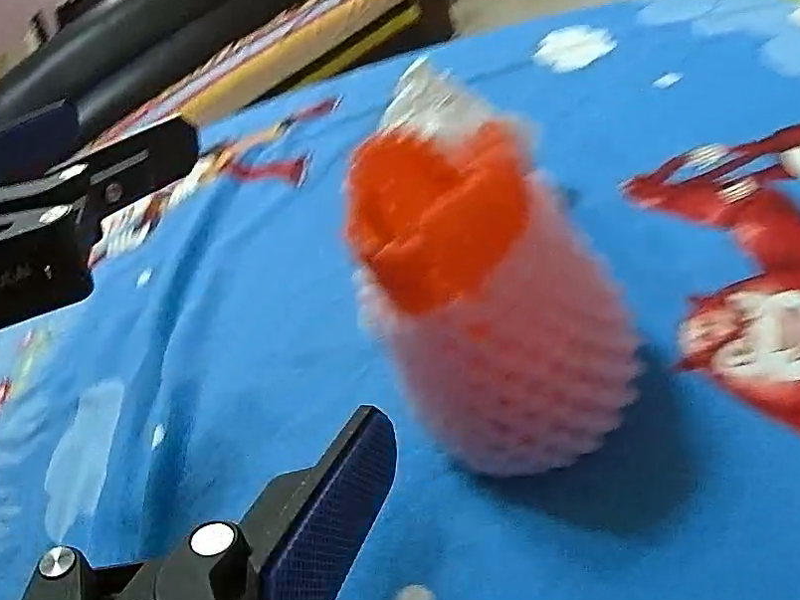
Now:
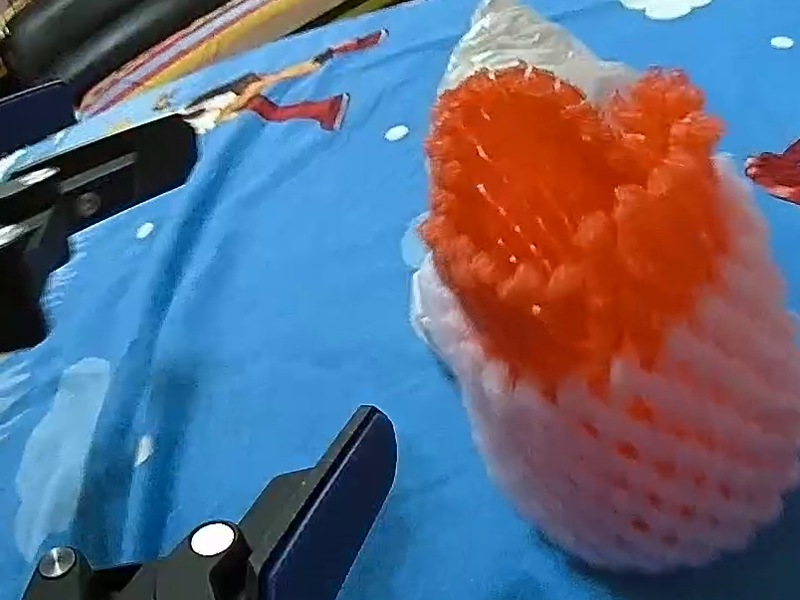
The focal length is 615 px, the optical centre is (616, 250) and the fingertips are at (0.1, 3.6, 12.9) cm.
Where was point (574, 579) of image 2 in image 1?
[469, 489]
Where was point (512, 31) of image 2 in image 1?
[426, 95]
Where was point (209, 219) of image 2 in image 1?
[199, 263]
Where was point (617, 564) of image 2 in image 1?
[495, 473]
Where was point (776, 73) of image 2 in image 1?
[661, 107]
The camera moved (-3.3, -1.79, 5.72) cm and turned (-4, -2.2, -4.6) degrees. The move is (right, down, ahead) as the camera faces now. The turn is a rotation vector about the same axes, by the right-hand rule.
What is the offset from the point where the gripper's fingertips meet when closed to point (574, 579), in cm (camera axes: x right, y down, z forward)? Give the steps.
Same point in image 1: (469, 489)
Lens distortion: too large to triangulate
Depth by eye ≈ 13.0 cm
Right of the camera ≈ -1.0 cm
Down from the camera ≈ 7.8 cm
From the fingertips = (right, down, depth) - fingertips = (-1.0, 7.8, 13.0) - (0.1, 3.6, 12.9) = (-1.1, 4.2, 0.1) cm
Between the fingers? no
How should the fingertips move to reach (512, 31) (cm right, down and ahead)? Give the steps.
Same point in image 1: (426, 95)
Lens distortion: too large to triangulate
Depth by eye ≈ 20.7 cm
Right of the camera ≈ -3.7 cm
Down from the camera ≈ -7.8 cm
From the fingertips = (right, down, depth) - fingertips = (-3.7, -7.8, 20.7) - (0.1, 3.6, 12.9) = (-3.8, -11.4, 7.8) cm
Between the fingers? no
